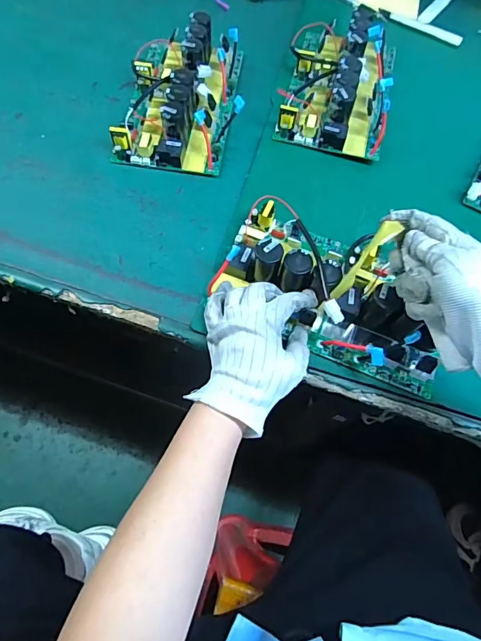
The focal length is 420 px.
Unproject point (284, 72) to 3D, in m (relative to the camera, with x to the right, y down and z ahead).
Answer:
(0.065, -0.369, 0.599)

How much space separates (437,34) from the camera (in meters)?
0.650

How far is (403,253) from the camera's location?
37.0cm

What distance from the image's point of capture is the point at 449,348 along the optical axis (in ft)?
1.175

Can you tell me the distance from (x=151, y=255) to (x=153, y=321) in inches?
3.21

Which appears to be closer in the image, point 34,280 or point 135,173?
point 34,280

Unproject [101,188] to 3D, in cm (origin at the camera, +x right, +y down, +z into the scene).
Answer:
(-17.1, -16.3, 49.6)

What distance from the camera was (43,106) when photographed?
0.547m

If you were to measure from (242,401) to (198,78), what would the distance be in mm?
446

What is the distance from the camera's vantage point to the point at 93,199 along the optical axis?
0.489m

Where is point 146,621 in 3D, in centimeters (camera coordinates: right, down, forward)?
(-6.0, 19.0, 27.6)

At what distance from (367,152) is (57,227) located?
0.397 meters

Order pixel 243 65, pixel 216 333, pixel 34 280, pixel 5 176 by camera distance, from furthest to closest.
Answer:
pixel 243 65 → pixel 5 176 → pixel 34 280 → pixel 216 333

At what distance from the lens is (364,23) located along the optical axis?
0.568 meters

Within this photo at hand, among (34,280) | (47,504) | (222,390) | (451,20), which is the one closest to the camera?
(222,390)

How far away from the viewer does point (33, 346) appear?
1.068 meters

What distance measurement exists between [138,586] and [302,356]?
0.702 ft

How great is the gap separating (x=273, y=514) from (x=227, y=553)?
9.76 inches

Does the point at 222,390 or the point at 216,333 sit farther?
the point at 216,333

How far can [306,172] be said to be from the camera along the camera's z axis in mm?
550

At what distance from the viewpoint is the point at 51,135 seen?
52.5 cm

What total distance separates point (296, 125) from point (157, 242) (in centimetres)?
24.4

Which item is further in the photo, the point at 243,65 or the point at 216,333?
the point at 243,65
